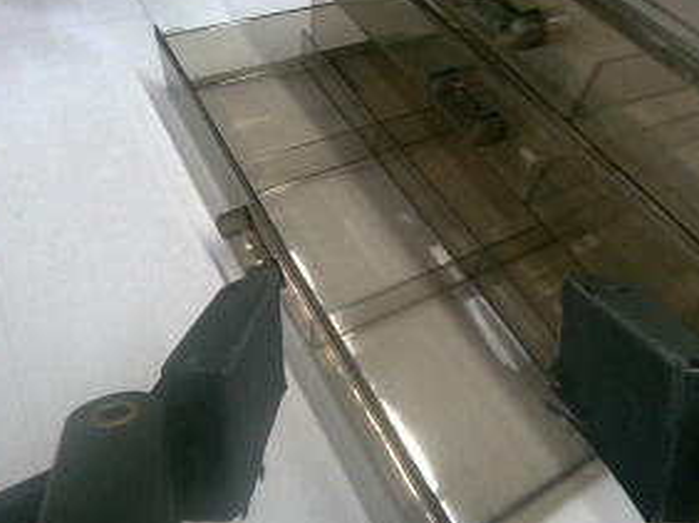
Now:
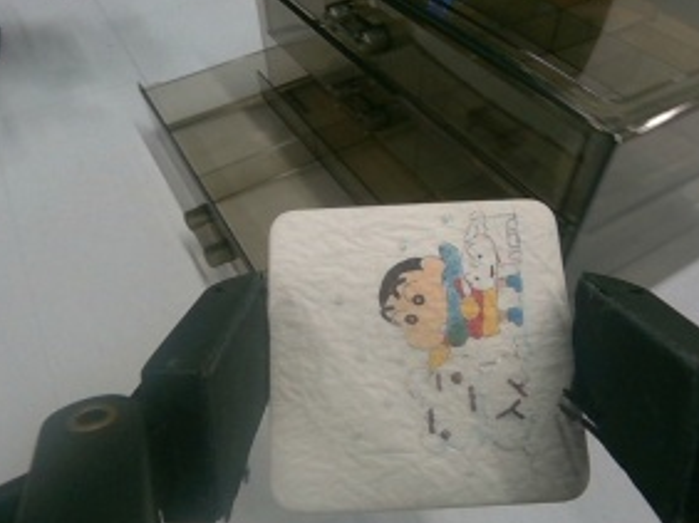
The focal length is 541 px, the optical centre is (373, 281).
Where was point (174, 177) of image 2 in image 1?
[191, 154]
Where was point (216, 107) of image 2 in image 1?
[242, 67]
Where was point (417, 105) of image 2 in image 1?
[564, 125]
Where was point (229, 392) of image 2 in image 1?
on the gripper
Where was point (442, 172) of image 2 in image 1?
[577, 213]
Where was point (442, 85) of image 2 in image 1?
[623, 111]
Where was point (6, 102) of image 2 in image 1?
out of view
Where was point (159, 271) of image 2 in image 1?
[177, 285]
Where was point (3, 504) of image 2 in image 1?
on the gripper
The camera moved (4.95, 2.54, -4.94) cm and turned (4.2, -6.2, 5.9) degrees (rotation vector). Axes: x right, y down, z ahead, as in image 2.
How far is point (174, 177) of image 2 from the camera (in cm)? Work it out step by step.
Same point in image 1: (191, 154)
Lens distortion: small
Without the rotation = (191, 154) rotated by (-4.2, 6.2, -5.9) degrees = (246, 214)
Shift in x = 246 − 174 = 72 px
Pixels from centre = 246 − 373 = -127 px
Depth = (focal length × move right − pixels from centre × move ahead) ÷ shift = (541 × 4.95 − (-127) × (-4.94)) ÷ 72 = (2677.95 − 627.38) ÷ 72 = 2050.57 ÷ 72 = 28.5 cm
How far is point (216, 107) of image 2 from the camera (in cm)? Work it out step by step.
Same point in image 1: (242, 67)
Lens distortion: small
Without the rotation = (242, 67) rotated by (-4.2, 6.2, -5.9) degrees = (287, 126)
Shift in x = 287 − 216 = 71 px
Pixels from centre = 287 − 373 = -86 px
Depth = (focal length × move right − pixels from centre × move ahead) ÷ shift = (541 × 4.95 − (-86) × (-4.94)) ÷ 71 = (2677.95 − 424.84) ÷ 71 = 2253.11 ÷ 71 = 31.7 cm
